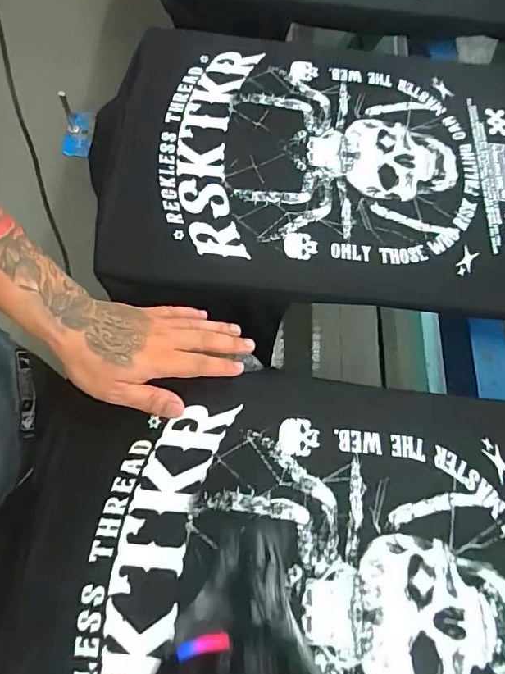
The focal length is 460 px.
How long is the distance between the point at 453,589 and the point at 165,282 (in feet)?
1.322

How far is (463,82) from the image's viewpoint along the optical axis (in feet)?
2.156

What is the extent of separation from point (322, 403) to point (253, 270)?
167mm

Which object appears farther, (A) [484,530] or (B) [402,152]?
(B) [402,152]

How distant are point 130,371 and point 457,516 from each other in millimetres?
337

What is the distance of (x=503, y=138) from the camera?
0.641 metres

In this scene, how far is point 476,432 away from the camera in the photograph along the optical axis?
50.3 centimetres

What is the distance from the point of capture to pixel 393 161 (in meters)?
0.603

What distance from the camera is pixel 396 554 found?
18.04 inches

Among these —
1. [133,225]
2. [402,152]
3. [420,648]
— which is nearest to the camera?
[420,648]

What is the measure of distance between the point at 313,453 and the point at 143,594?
197mm

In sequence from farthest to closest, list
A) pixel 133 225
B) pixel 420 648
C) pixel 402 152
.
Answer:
pixel 402 152 > pixel 133 225 > pixel 420 648

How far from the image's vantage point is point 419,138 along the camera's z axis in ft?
2.039

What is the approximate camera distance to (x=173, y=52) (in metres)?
0.615

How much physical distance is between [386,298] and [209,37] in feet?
1.508

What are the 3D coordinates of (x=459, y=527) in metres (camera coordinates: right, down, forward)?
(0.192, 0.174, 0.471)

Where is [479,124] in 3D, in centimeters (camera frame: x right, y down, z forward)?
(31.5, -30.2, 64.1)

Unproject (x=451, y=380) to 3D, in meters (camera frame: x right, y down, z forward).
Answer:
(0.243, 0.048, 0.598)

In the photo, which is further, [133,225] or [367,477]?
[133,225]

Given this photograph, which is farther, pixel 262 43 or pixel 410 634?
pixel 262 43

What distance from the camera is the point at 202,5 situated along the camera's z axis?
26.85 inches

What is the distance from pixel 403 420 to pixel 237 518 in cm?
19.5

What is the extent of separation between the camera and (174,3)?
68.5cm
